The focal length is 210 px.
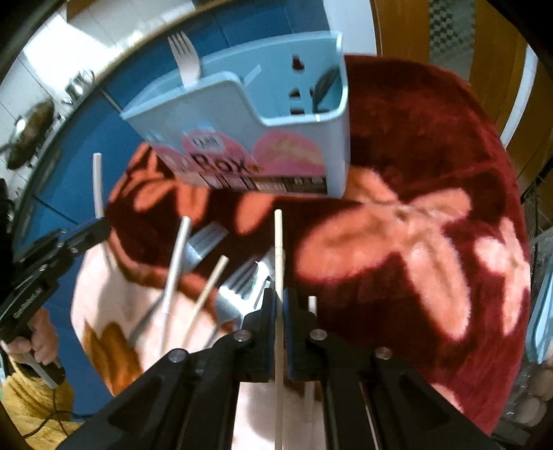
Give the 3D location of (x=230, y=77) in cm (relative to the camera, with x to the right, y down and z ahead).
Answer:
(-2.4, -8.3, 8.3)

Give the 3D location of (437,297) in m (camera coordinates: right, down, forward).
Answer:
(0.108, 0.038, 0.109)

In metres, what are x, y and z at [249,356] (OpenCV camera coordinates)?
(-0.011, 0.043, 0.071)

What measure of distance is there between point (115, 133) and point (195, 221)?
595 mm

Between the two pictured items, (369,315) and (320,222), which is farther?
(320,222)

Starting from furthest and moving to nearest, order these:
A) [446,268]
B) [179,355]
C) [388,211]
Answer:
[388,211]
[446,268]
[179,355]

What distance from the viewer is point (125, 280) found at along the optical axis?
20.2 cm

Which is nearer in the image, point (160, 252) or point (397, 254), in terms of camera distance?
point (397, 254)

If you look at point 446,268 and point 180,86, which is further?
point 180,86

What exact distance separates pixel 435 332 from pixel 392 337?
0.03m

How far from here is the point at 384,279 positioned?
0.415ft

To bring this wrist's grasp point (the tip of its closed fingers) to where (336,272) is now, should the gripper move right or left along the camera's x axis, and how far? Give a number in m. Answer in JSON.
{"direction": "right", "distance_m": 0.039}

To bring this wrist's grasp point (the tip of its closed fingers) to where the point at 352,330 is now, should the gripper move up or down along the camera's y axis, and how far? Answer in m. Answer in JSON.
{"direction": "down", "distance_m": 0.021}

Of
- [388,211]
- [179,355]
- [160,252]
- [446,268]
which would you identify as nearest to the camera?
[179,355]

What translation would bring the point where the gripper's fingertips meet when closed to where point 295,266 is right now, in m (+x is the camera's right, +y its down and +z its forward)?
(0.012, -0.018, 0.020)

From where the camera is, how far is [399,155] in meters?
0.16

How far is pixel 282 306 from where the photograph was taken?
0.11 meters

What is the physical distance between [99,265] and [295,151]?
313mm

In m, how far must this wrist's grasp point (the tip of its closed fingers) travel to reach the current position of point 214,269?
0.07

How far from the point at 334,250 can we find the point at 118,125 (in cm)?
71.8

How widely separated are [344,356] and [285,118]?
0.12 m

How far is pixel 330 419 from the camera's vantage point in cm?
4.4

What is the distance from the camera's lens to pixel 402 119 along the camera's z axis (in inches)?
6.63

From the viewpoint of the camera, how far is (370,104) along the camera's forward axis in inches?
7.44

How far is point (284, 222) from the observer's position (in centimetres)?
16.5

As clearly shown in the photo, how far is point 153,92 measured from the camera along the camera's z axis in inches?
6.09

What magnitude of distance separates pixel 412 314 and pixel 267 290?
0.312ft
